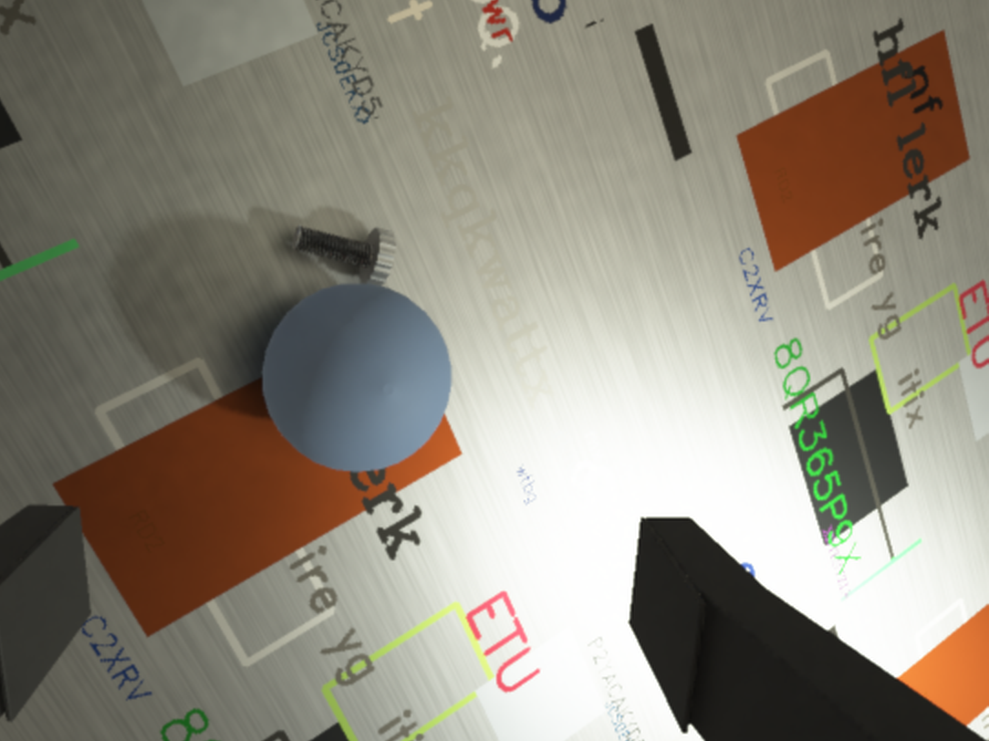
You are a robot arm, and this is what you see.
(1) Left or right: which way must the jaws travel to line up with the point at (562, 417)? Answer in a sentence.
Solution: For alignment with the point at (562, 417), the direction of travel is right.
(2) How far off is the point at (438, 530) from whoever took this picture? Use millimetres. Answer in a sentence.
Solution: The point at (438, 530) sits 209 mm from the camera.
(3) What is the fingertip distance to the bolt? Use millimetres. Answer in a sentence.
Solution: Distance from the claw tips to the bolt is estimated at 92 mm.
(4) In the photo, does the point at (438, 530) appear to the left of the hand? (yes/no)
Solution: no
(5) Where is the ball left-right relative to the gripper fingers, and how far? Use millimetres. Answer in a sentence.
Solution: I need to move sideways to line up with the ball, and the move is 3 mm to the left.
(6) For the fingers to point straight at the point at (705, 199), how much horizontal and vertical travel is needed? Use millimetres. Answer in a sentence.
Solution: Pointing the fingers straight at the point at (705, 199) calls for a shift of 96 mm to the right and 49 mm up.
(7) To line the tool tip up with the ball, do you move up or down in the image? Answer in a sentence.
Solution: In my own camera frame, to point at the ball I have to go up.
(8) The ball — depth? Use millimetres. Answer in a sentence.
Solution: The distance from the camera to the ball is 151 mm.
